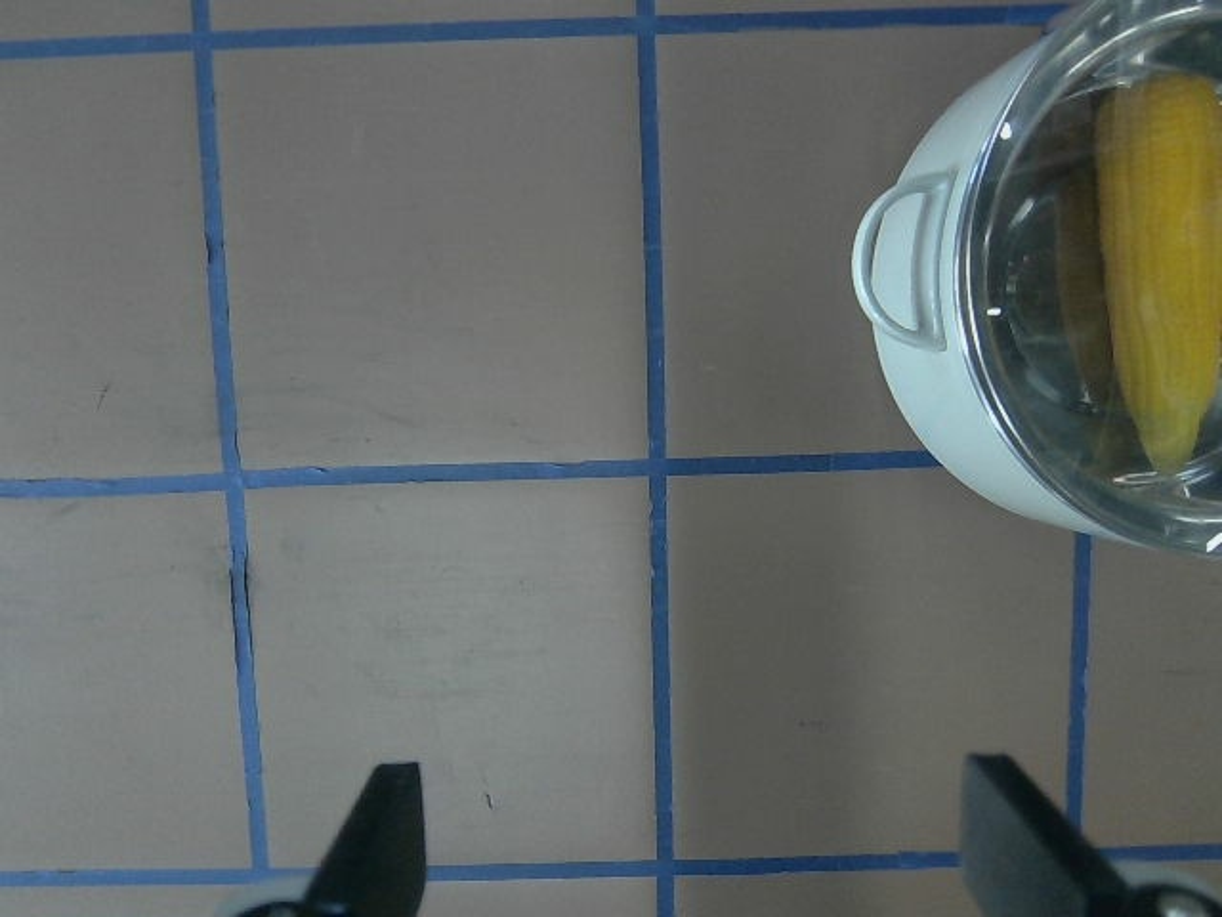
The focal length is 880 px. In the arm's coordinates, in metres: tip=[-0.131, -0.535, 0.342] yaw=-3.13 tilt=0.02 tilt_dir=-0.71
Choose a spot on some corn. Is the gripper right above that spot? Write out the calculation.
Corn: at (1159, 125)
Spot straight below the gripper: (648, 508)
Error right in the image ≈ 0.224 m
Error up in the image ≈ 0.183 m
Image right, in the arm's axes = (cos(yaw), sin(yaw)) = (cos(-3.13), sin(-3.13)) = (-1.000, -0.012)
Image up, in the arm's axes = (-sin(yaw), cos(yaw)) = (0.012, -1.000)
Move = error right * image right + error up * image up = 0.224 * (-1.000, -0.012) + 0.183 * (0.012, -1.000) = (-0.222, -0.186) m
Goal = tip + move = (-0.131, -0.535) + (-0.222, -0.186) = (-0.353, -0.721) m
Length of the move = sqrt((-0.222)^2 + (-0.186)^2) = 0.290 m
Lined up (within 0.02 m)? 0.290 >= 0.02, so no
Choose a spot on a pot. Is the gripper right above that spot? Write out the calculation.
Pot: at (965, 249)
Spot straight below the gripper: (648, 508)
Error right in the image ≈ 0.127 m
Error up in the image ≈ 0.125 m
Image right, in the arm's axes = (cos(yaw), sin(yaw)) = (cos(-3.13), sin(-3.13)) = (-1.000, -0.012)
Image up, in the arm's axes = (-sin(yaw), cos(yaw)) = (0.012, -1.000)
Move = error right * image right + error up * image up = 0.127 * (-1.000, -0.012) + 0.125 * (0.012, -1.000) = (-0.126, -0.127) m
Goal = tip + move = (-0.131, -0.535) + (-0.126, -0.127) = (-0.257, -0.662) m
Length of the move = sqrt((-0.126)^2 + (-0.127)^2) = 0.179 m
Lined up (within 0.02 m)? 0.179 >= 0.02, so no
